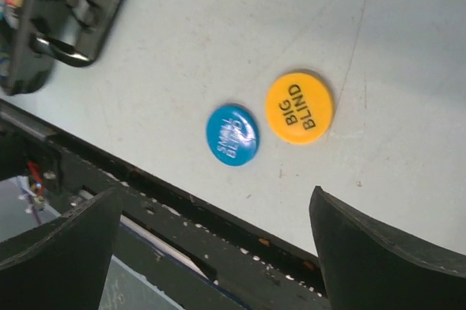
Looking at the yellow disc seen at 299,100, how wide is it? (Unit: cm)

The real width of the yellow disc seen at 299,100 is roughly 4.9 cm.

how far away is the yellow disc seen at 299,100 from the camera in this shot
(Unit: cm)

The range from the camera to the yellow disc seen at 299,100 is 23.4 cm.

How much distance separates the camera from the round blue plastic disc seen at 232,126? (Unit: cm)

From the viewpoint of this photo, the round blue plastic disc seen at 232,126 is 27.4 cm away.

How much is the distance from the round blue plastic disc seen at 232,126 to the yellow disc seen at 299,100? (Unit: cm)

Taking depth into account, the round blue plastic disc seen at 232,126 and the yellow disc seen at 299,100 are 6.2 cm apart.

